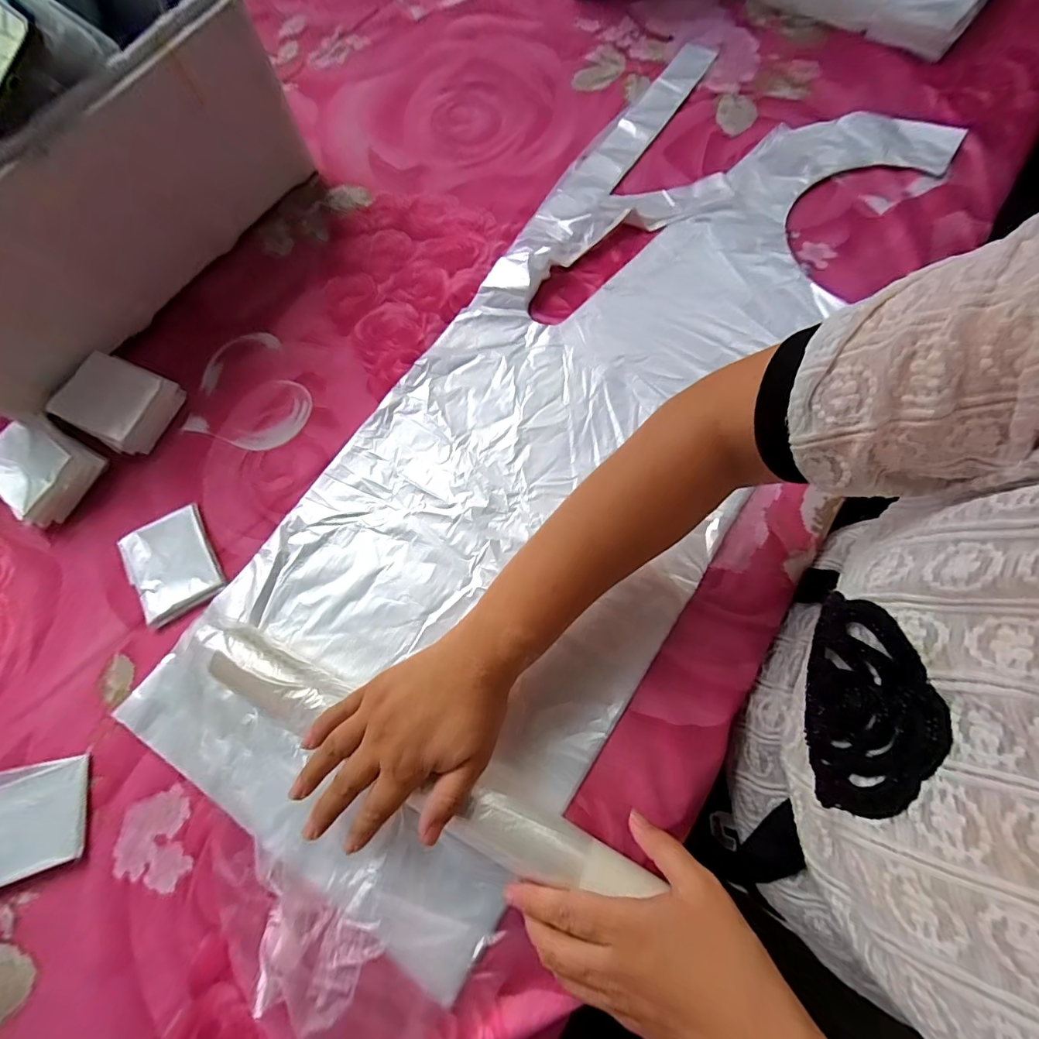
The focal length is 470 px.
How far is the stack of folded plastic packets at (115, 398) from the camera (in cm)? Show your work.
Endpoints: (72, 376), (166, 430)
Physical span ≈ 9.8 cm
Span in pixels = sqrt((166 - 72)^2 + (430 - 376)^2) = 108 px
Depth = focal length * physical span / span in pixels = 470 * 9.8 / 108 = 42.6 cm
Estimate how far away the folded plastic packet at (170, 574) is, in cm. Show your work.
Endpoints: (153, 521), (191, 609)
Physical span ≈ 7.8 cm
Span in pixels = sqrt((191 - 153)^2 + (609 - 521)^2) = 96 px
Depth = focal length * physical span / span in pixels = 470 * 7.8 / 96 = 38.2 cm
